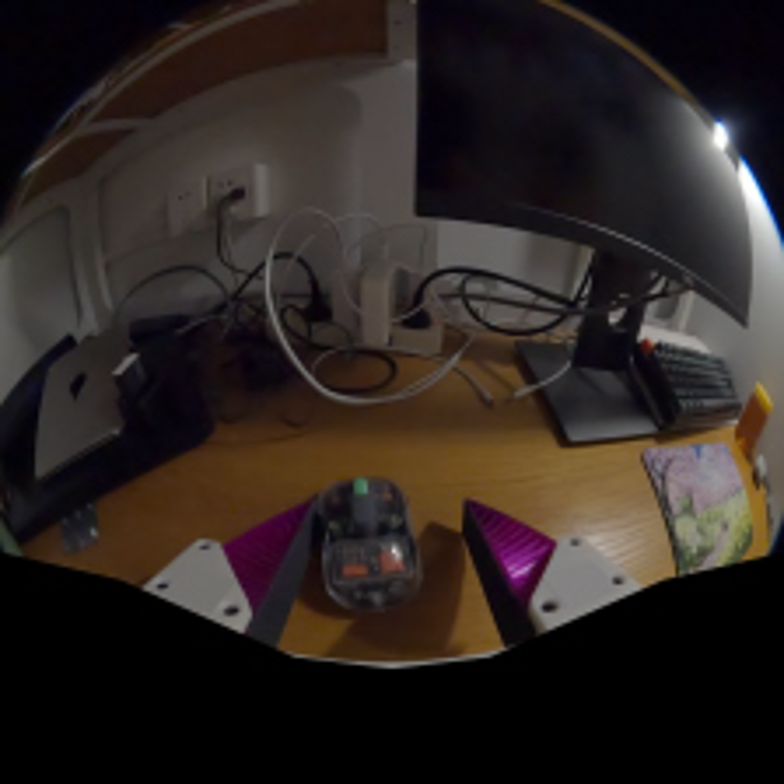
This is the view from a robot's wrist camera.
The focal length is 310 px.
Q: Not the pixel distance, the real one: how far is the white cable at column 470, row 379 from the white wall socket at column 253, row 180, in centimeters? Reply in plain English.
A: A straight line from the white cable at column 470, row 379 to the white wall socket at column 253, row 180 would be 39.6 cm long.
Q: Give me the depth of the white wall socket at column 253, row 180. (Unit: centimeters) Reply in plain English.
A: The depth of the white wall socket at column 253, row 180 is 31.4 cm.
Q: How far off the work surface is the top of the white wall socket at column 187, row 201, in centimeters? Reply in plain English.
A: The top of the white wall socket at column 187, row 201 is 25.3 cm above the work surface.
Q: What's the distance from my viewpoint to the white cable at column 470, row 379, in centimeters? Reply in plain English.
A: The camera is separated from the white cable at column 470, row 379 by 34.0 cm.
